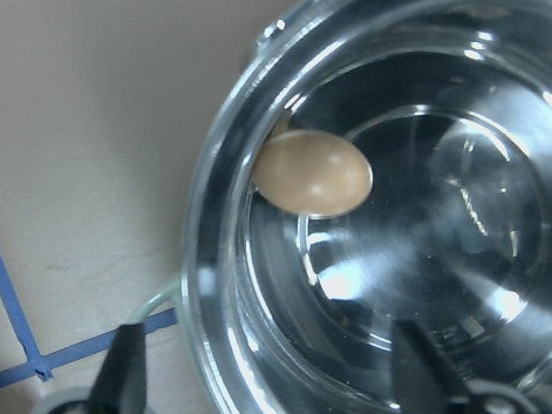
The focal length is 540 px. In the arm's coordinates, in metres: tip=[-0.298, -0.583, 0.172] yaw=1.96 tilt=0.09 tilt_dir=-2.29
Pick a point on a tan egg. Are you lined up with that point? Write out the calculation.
Tan egg: pixel (309, 172)
Spot straight below the gripper: (257, 262)
Gap right in the image ≈ 0.025 m
Gap up in the image ≈ 0.046 m
Image right, in the arm's axes = (cos(yaw), sin(yaw)) = (cos(1.96), sin(1.96)) = (-0.379, 0.925)
Image up, in the arm's axes = (-sin(yaw), cos(yaw)) = (-0.925, -0.379)
Move = gap right × image right + gap up × image up = 0.025 × (-0.379, 0.925) + 0.046 × (-0.925, -0.379) = (-0.052, 0.006) m
Target = tip + move = (-0.298, -0.583) + (-0.052, 0.006) = (-0.350, -0.577) m
Distance to move = √((-0.052)² + 0.006²) = 0.052 m
Lined up (within 0.02 m)? 0.052 ≥ 0.02, so no
